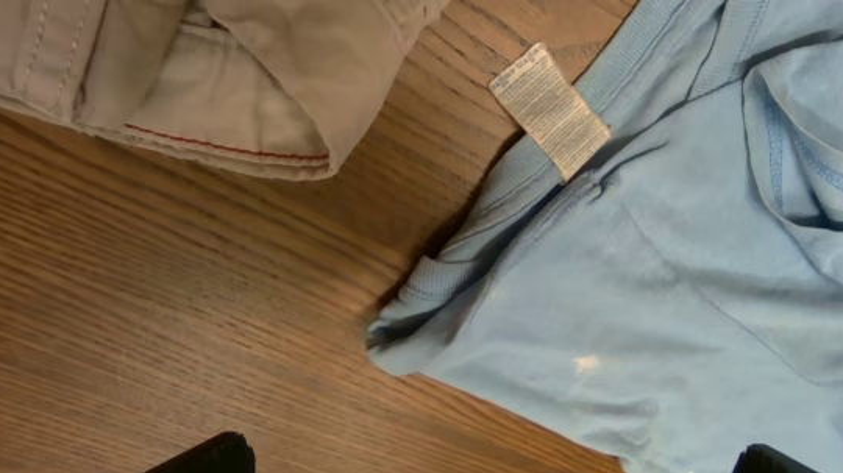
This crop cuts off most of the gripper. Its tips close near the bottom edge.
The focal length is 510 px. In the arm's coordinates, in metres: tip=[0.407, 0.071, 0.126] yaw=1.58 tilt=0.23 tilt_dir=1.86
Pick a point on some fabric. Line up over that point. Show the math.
Fabric: pixel (698, 303)
Going straight down, the gripper lands at: (427, 243)
Gap right in the image: about 0.131 m
Gap up in the image: about -0.036 m
Image right, in the arm's axes = (cos(yaw), sin(yaw)) = (cos(1.58), sin(1.58)) = (-0.009, 1.000)
Image up, in the arm's axes = (-sin(yaw), cos(yaw)) = (-1.000, -0.009)
Move = gap right * image right + gap up * image up = 0.131 * (-0.009, 1.000) + (-0.036) * (-1.000, -0.009) = (0.035, 0.131) m
Goal = tip + move = (0.407, 0.071) + (0.035, 0.131) = (0.442, 0.202) m
Distance to move = sqrt(0.035^2 + 0.131^2) = 0.136 m
Lined up before the move (within 0.02 m)? 0.136 >= 0.02, so no
